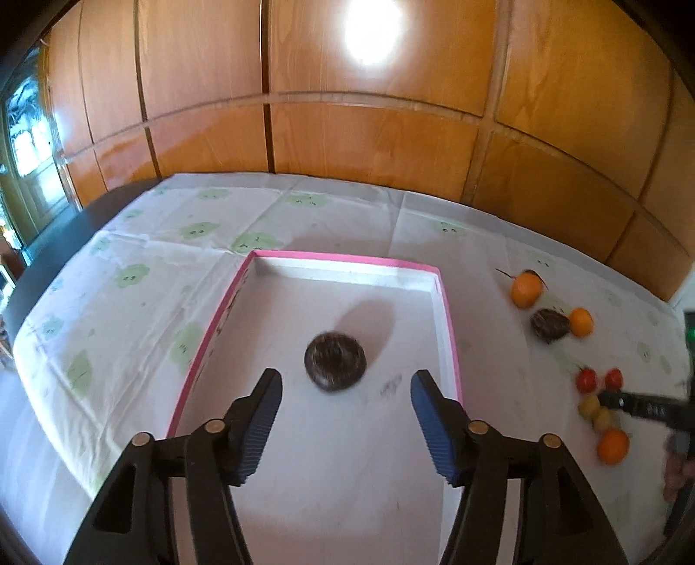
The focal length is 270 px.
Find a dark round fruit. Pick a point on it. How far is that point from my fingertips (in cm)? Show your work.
Where the fingertips would meet: pixel (345, 372), depth ~ 13.1 cm
Dark round fruit: pixel (334, 361), depth ~ 17.9 cm
Forward = object depth - fingertip depth = 17.9 - 13.1 = 4.8 cm
Right of the fingertips ~ -0.7 cm
Down from the fingertips ~ 0.5 cm
Total distance = sqrt(forward**2 + right**2 + down**2) = sqrt(4.8**2 + (-0.7)**2 + 0.5**2) = 4.9 cm
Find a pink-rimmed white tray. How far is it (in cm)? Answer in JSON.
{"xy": [447, 321], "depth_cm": 20.1}
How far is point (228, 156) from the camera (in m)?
0.468
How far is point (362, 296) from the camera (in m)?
0.252
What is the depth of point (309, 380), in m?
0.194
